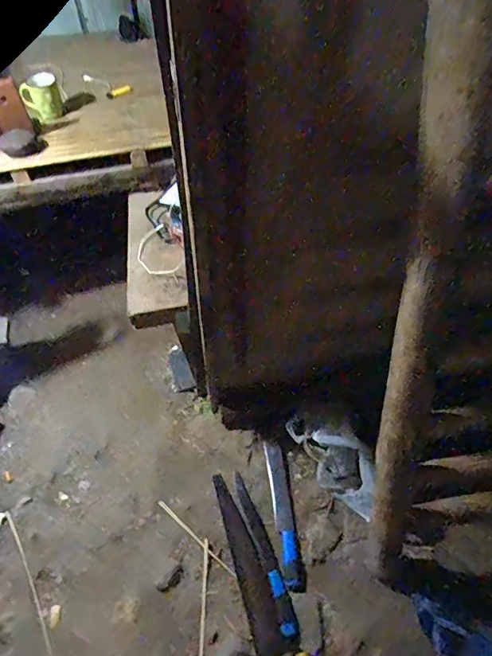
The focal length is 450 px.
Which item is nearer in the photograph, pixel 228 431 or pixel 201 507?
pixel 201 507

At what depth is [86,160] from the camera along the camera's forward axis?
1360 millimetres

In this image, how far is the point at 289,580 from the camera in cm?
111.8

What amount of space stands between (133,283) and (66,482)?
1.953 ft

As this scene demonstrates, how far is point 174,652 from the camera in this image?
104.3cm

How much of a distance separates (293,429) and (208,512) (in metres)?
0.321

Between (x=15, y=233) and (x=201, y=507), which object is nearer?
(x=201, y=507)

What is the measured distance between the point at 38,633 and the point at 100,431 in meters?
0.496

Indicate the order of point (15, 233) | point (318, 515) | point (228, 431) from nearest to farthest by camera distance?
point (318, 515) < point (228, 431) < point (15, 233)

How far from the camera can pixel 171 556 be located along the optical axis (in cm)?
115.2

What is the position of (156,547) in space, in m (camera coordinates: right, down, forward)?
(-0.233, 0.572, 1.168)

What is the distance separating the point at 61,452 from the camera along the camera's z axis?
1.283 m

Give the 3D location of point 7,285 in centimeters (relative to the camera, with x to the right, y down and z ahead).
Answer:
(-82.1, -14.7, 154.3)

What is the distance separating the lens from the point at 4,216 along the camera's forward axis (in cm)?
143.4

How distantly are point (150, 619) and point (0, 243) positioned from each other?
1.208 metres

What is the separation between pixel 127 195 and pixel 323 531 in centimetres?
113.0

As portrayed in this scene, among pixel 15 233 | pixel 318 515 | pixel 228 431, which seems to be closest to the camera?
pixel 318 515

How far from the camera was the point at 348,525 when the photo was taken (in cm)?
115.3

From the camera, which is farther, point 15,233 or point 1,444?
point 15,233

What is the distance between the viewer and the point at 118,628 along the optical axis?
1072 mm

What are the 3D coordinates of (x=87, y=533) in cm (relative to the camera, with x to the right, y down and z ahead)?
(-41.9, 54.1, 118.3)

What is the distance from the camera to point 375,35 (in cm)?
31.5

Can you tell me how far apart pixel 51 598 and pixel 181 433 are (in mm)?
509
